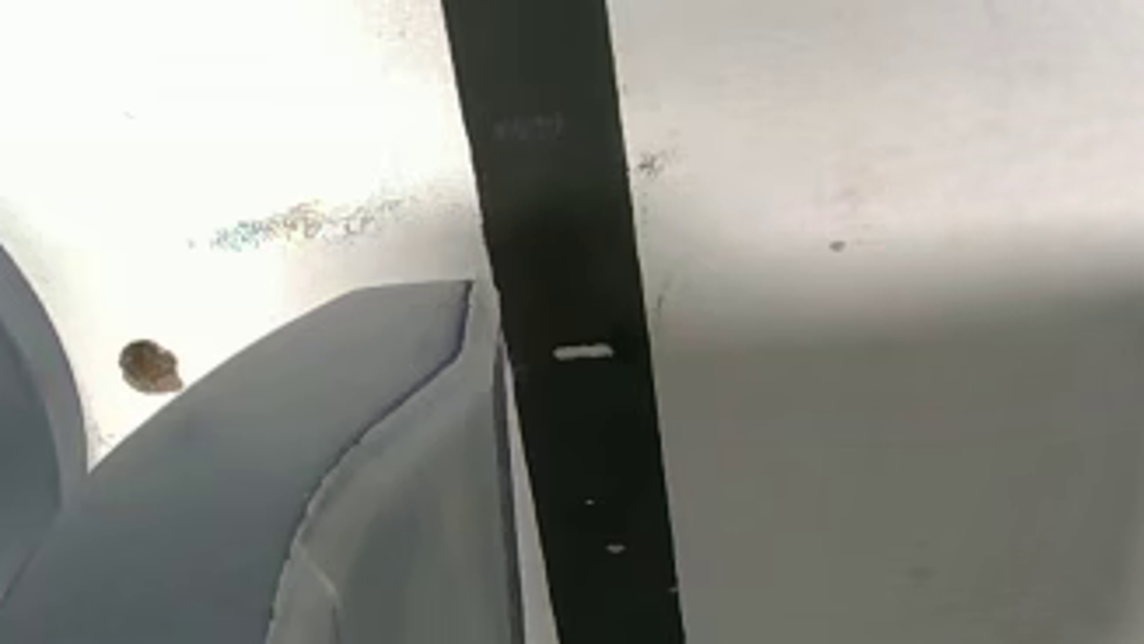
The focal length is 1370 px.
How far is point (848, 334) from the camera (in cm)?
18.7
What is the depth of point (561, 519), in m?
0.207
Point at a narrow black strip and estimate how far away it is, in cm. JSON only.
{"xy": [554, 211], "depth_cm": 18.2}
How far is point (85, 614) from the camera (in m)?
0.086
